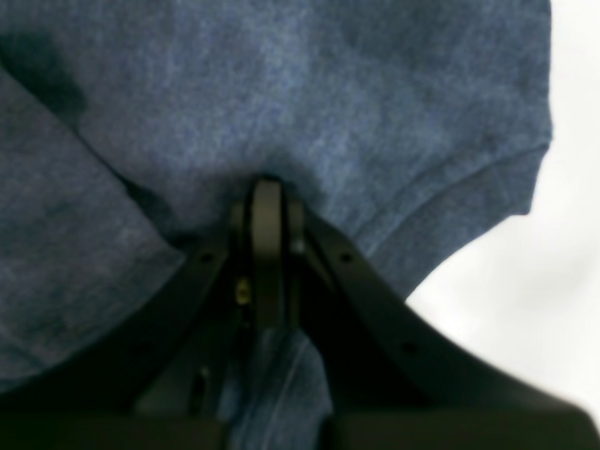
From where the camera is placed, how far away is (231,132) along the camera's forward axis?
0.334 ft

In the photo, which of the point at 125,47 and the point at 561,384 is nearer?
the point at 125,47

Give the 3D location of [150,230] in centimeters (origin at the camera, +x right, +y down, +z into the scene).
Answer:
(-4.4, 0.2, 9.7)

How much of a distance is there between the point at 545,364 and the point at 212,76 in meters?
0.18

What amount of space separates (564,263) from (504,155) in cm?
5.9

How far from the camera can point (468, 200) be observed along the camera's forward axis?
0.450 feet

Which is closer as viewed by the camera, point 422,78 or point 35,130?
point 35,130

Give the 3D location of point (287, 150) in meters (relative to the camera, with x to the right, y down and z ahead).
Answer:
(-0.004, -0.023, 0.106)

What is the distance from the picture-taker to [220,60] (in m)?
0.10

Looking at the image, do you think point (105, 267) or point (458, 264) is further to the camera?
point (458, 264)

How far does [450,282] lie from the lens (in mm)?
149

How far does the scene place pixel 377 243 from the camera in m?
0.12

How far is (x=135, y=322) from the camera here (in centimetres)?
6.1

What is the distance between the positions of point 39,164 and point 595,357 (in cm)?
23.1

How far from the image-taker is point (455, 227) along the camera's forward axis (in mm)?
138

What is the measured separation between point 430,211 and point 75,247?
4.79 inches

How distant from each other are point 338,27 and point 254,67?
0.03 m

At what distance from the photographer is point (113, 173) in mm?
95

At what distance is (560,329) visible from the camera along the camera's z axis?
0.16 metres

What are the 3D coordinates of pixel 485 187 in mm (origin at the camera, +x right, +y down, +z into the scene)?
(71, -14, 137)

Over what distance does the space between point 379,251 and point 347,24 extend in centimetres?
7.8
